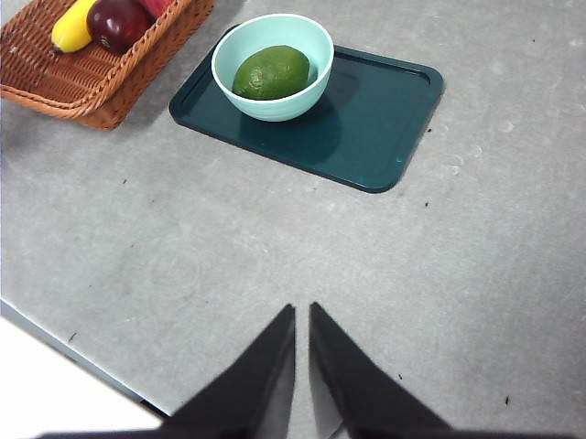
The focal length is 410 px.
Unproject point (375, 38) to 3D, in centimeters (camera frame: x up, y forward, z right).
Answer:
(20.8, 48.0, 8.7)

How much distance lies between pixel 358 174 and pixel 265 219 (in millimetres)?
98

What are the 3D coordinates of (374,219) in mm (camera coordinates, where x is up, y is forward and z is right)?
(-1, 372, 66)

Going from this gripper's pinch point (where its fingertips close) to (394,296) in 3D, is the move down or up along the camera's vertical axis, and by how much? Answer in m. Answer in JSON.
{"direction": "down", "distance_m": 0.034}

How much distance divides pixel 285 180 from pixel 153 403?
0.727 feet

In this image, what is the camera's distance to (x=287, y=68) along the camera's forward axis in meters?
0.393

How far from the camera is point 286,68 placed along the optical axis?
393 mm

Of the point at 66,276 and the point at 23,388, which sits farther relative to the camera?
the point at 66,276

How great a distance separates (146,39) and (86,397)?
0.344 meters

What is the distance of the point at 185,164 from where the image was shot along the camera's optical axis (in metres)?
0.427

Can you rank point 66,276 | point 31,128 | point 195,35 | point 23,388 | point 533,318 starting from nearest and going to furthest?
point 533,318
point 23,388
point 66,276
point 31,128
point 195,35

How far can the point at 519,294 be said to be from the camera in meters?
0.326

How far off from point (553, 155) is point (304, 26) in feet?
0.868

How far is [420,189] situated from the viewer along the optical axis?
380 mm

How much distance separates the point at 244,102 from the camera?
1.229ft

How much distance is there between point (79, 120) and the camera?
0.434 meters

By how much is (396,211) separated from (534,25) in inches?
11.26

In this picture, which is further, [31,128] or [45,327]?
[31,128]

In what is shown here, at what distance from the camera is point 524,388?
29.5 centimetres

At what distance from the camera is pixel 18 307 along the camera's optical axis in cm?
37.1

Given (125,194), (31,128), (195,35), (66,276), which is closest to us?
(66,276)

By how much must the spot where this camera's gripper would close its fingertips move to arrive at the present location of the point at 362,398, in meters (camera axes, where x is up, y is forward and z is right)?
(-0.002, -0.050, 0.010)

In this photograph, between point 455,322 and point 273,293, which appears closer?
point 455,322

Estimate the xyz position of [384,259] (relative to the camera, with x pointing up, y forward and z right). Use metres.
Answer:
(-0.035, 0.353, 0.072)

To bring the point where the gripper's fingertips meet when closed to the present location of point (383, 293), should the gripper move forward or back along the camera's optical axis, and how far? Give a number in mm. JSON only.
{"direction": "forward", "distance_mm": 216}

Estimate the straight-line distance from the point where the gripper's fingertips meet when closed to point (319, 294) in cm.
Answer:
22.5

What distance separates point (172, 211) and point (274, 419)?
0.341m
